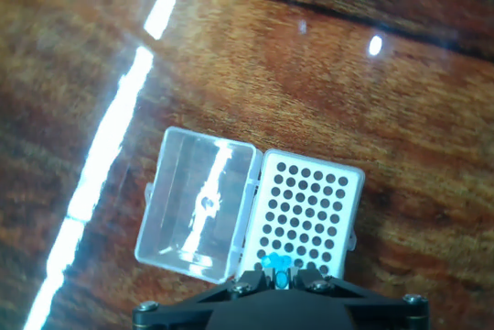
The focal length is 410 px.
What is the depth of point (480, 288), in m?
0.38
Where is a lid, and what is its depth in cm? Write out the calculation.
Pixel: (190, 238)
Endpoints: (182, 273), (217, 138)
Size in pixels = sqrt((217 - 182)^2 + (273 - 138)^2) = 139 px
Actual size ≈ 13.3 cm
Distance from the camera = focal length * actual size / size in pixels = 410 * 13.3 / 139 = 39.2 cm
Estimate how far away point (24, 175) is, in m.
0.41
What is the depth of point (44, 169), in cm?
41.3
